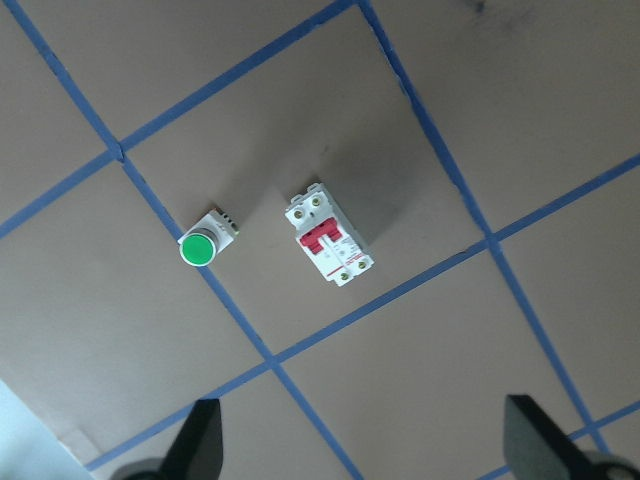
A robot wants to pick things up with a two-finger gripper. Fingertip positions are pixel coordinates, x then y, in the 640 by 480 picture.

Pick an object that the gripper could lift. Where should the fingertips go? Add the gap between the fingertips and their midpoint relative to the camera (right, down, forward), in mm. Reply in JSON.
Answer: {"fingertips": [[298, 253], [357, 211]], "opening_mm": 61, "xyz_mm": [1, -4, 378]}

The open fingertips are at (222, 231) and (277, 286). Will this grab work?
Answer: No

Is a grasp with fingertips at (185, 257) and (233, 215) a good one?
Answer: Yes

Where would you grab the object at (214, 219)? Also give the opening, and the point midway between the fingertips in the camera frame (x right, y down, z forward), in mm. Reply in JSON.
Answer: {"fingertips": [[179, 260], [241, 212]], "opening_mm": 68, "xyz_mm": [-95, 0, 381]}

